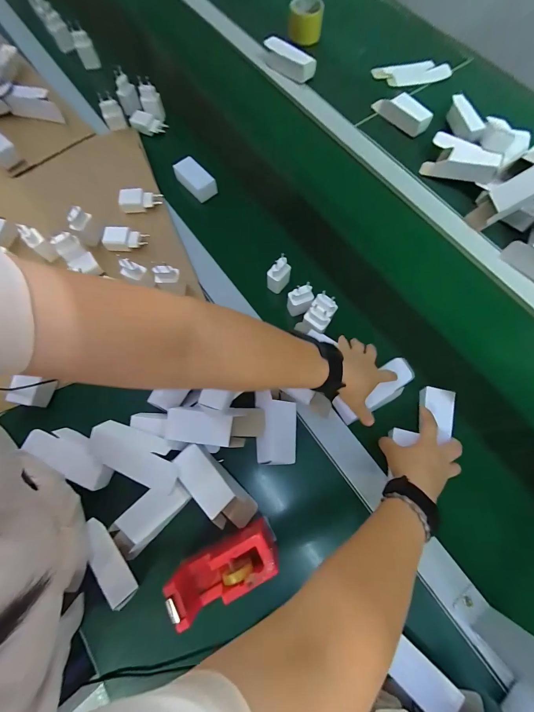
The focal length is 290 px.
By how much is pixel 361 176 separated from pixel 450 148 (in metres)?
0.175

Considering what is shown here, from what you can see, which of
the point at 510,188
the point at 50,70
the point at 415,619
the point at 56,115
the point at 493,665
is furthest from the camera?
the point at 50,70

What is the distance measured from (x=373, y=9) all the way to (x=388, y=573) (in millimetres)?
1046

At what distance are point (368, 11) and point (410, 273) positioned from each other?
59.8 cm

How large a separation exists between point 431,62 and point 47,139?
2.984 feet

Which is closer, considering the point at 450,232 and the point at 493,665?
the point at 493,665

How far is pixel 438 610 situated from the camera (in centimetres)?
44.5

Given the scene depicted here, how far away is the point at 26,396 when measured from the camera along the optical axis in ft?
1.448

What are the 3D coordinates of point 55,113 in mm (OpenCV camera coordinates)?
(-468, -536, 636)

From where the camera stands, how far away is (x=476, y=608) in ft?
1.241

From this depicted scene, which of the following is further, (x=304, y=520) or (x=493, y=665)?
(x=304, y=520)

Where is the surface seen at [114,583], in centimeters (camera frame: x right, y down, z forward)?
(-19.0, 28.4, 35.8)

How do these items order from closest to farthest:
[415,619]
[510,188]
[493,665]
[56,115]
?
[493,665]
[415,619]
[510,188]
[56,115]

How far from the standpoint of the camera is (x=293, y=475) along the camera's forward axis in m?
0.563

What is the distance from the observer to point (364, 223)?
653 mm

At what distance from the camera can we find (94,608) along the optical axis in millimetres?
394

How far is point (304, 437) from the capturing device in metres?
0.559

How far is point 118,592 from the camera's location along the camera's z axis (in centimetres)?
35.3

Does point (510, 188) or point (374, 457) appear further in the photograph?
point (510, 188)

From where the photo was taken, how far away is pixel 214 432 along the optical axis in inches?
15.42

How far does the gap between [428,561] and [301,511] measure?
20.9 centimetres

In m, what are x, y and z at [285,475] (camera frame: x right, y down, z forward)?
(0.036, 0.235, 0.566)

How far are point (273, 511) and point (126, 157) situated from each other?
79.7 cm
